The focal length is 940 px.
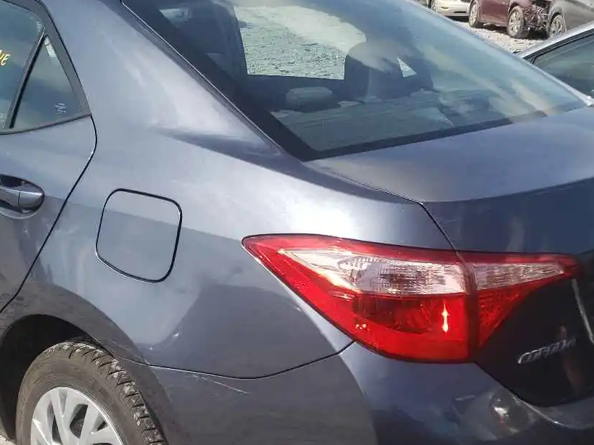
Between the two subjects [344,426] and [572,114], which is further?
[572,114]

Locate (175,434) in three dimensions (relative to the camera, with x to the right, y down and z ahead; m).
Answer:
(-0.28, 0.49, 2.14)

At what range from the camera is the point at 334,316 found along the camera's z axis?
6.30 ft

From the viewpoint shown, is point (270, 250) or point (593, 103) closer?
point (270, 250)

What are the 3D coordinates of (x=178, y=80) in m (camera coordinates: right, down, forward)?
(-0.30, -0.35, 2.33)

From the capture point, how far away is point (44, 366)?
2474 mm

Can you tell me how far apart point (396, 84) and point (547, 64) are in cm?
257

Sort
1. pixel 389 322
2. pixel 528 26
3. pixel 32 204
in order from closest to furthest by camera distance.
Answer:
pixel 389 322
pixel 32 204
pixel 528 26

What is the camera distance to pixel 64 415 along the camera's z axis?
8.09 feet

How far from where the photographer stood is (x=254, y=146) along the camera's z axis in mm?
2148

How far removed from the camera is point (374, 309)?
6.25ft

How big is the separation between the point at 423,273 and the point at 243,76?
818 mm

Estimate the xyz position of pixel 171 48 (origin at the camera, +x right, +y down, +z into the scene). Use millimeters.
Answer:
(-322, -445, 2407)

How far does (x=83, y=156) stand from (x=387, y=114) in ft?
2.63

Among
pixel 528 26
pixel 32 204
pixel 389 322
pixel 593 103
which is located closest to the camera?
pixel 389 322

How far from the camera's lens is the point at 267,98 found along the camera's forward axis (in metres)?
2.36

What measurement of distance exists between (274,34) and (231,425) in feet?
4.72

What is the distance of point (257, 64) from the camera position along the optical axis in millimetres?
2867

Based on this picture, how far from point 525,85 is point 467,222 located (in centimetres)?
112

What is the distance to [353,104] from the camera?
100 inches

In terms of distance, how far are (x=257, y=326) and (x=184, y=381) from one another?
0.24 m

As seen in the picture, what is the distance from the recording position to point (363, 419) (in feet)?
6.21

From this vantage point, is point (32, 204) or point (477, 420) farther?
point (32, 204)
